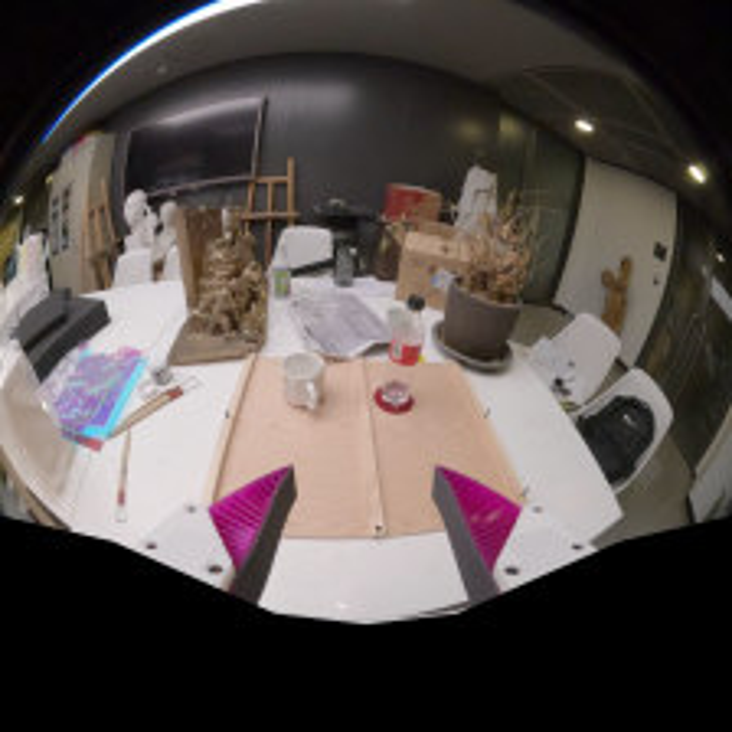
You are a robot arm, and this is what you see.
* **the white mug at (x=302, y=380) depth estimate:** 52.9 centimetres
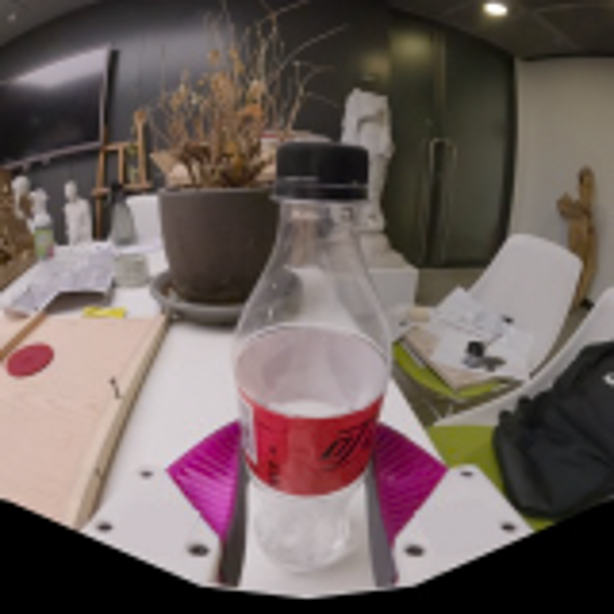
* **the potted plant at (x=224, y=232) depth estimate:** 45.7 centimetres
